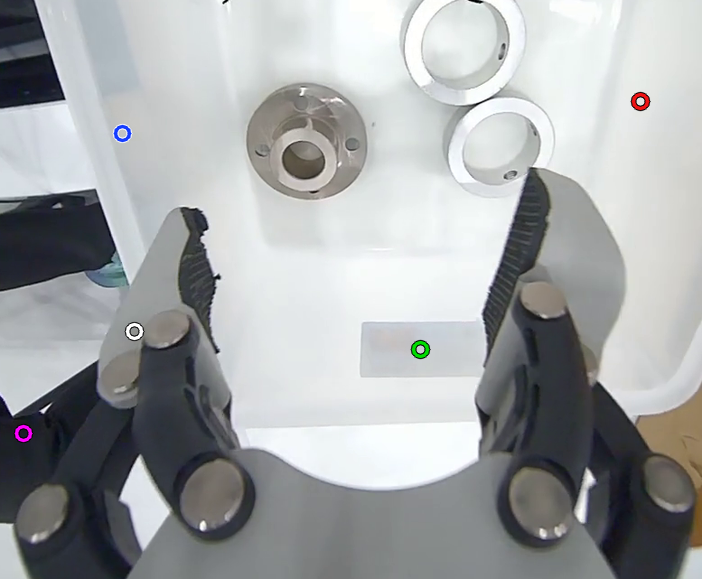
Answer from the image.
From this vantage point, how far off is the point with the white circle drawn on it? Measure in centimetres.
9.2
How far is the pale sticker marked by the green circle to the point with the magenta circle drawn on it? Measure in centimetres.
90.3
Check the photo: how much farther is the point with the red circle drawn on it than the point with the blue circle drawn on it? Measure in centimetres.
6.1
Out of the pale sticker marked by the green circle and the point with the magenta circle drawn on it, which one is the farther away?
point with the magenta circle drawn on it
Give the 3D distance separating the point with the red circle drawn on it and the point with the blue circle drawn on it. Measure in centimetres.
21.6
